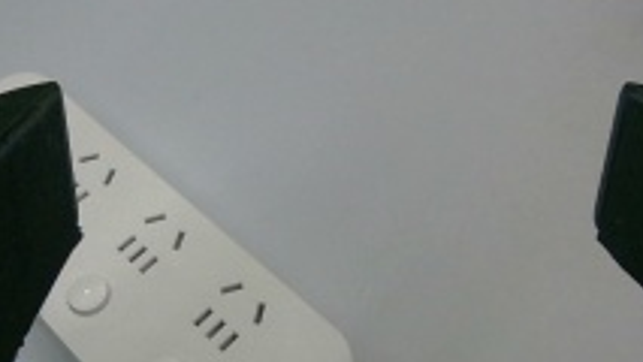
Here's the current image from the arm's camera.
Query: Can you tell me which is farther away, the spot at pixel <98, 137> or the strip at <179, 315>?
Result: the spot at pixel <98, 137>
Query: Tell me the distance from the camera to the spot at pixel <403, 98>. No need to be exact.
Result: 33 cm
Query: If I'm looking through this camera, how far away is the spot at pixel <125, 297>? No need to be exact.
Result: 23 cm
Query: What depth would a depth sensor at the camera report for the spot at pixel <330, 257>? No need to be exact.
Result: 28 cm
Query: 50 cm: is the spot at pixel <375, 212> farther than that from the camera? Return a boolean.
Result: false
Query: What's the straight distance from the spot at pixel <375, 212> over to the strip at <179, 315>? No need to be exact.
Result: 10 cm
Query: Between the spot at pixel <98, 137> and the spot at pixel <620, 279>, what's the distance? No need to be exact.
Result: 22 cm
